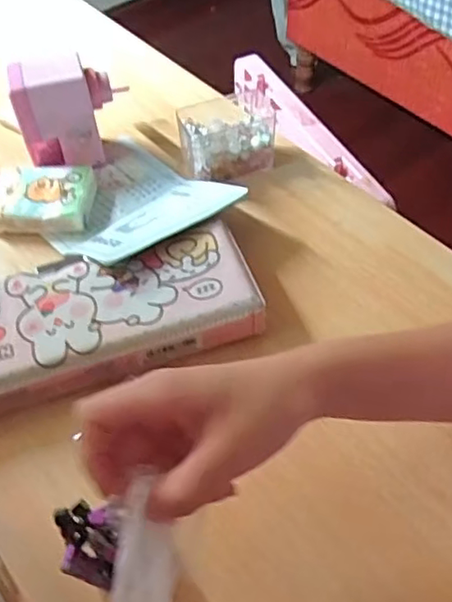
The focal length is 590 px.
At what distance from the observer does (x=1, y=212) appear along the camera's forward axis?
17.94 inches

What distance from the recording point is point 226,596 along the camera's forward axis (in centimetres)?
29.5

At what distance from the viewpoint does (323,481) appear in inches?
12.99

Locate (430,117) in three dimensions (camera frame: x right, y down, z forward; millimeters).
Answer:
(497, -443, 1495)

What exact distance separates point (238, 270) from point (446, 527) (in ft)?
0.643

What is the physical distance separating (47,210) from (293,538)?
0.294m

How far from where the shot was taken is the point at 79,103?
46.6 cm

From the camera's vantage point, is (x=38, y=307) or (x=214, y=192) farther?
(x=214, y=192)

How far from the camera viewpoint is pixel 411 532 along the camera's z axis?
1.026 feet

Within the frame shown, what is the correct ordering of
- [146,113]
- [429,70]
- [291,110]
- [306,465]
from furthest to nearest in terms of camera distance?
1. [429,70]
2. [291,110]
3. [146,113]
4. [306,465]

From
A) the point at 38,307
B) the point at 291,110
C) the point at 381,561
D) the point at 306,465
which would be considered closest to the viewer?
the point at 381,561

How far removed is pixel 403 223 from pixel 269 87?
0.313 metres

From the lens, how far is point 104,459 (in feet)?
0.758

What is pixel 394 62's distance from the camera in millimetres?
1494

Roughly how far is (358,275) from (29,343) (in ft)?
0.743

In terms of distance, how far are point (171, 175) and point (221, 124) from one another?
0.057m

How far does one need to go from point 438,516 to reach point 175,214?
0.850 ft

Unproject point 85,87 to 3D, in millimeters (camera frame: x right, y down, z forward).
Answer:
(-105, -159, 460)

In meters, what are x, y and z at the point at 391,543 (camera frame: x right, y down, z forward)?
(0.089, 0.130, 0.310)

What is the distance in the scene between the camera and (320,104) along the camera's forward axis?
1922mm

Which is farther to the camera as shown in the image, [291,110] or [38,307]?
[291,110]

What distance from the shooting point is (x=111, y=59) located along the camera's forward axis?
2.037 ft

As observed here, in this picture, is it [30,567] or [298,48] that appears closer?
[30,567]
